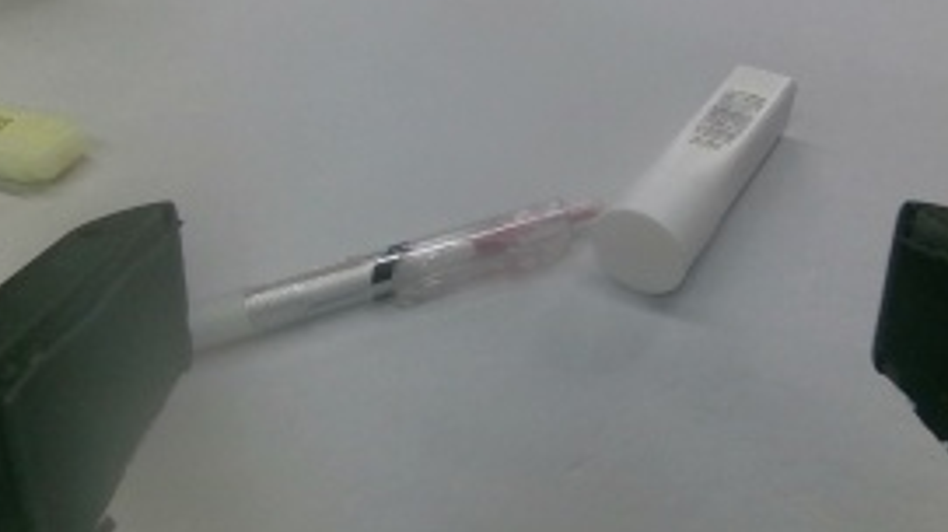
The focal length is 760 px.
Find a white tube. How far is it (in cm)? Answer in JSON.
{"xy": [655, 229], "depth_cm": 17.9}
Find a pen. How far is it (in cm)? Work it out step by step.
Pixel: (515, 243)
Endpoints: (388, 250), (403, 304)
Apparent size = sqrt((403 - 388)**2 + (304 - 250)**2) = 56 px
Actual size ~ 1.5 cm
Distance from the camera = focal length * actual size / apparent size = 760 * 1.5 / 56 = 20.4 cm
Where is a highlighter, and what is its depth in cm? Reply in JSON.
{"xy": [15, 145], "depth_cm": 23.6}
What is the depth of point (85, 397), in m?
0.068
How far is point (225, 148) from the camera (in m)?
0.251
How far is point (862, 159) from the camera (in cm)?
23.0
